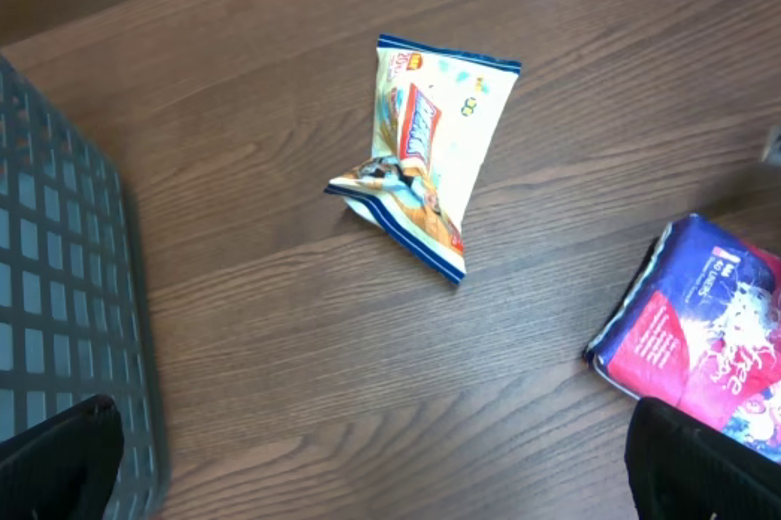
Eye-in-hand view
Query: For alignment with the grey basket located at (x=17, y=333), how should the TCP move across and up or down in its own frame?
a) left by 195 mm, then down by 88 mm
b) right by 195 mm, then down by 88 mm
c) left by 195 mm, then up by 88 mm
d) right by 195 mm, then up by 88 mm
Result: a)
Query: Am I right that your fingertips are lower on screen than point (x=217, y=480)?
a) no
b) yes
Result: a)
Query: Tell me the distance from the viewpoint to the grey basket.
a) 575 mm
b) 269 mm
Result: b)
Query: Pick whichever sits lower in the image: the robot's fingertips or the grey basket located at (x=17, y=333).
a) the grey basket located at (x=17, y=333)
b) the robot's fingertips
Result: b)
